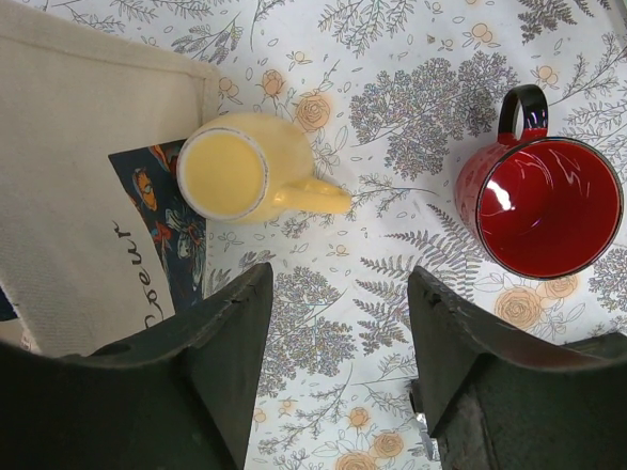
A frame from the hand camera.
To crop this photo so the red mug at pixel (539,200) is cut out but the yellow mug at pixel (246,166) stays in, which side should be trimmed: left or right?
A) right
B) left
Answer: A
If the red mug at pixel (539,200) were knocked directly away from the yellow mug at pixel (246,166), would it slide toward the right or left edge of the picture?
A) left
B) right
Answer: B
